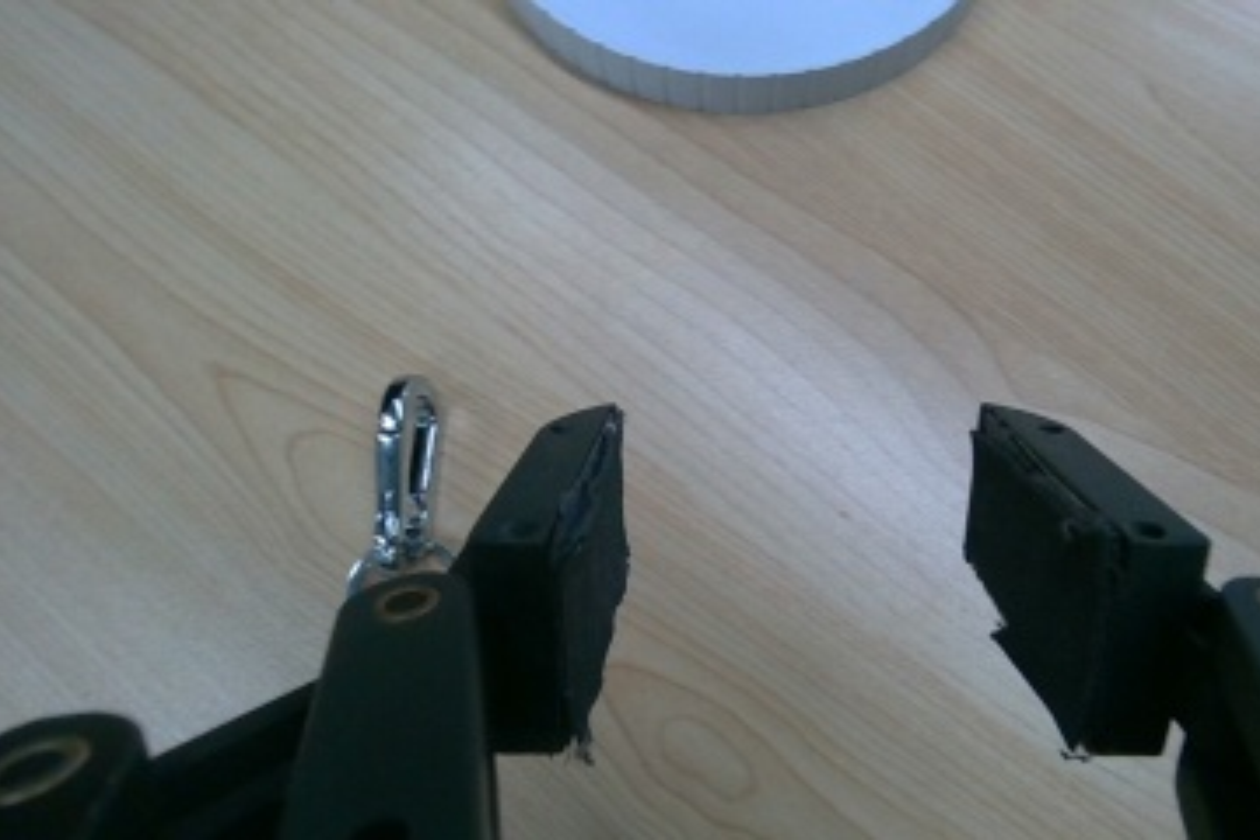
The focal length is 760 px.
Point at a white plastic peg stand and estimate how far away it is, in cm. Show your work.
Location: (733, 57)
Edges: (558, 56), (922, 56)
Span in pixels = 922 − 558 = 364 px
Actual span ≈ 10.7 cm
Distance from the camera = focal length × actual span / span in pixels = 760 × 10.7 / 364 = 22.3 cm
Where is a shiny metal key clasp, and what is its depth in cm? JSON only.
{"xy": [404, 551], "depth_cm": 17.8}
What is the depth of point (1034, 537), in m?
0.081
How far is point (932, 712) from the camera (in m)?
0.179
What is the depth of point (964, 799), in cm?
17.4
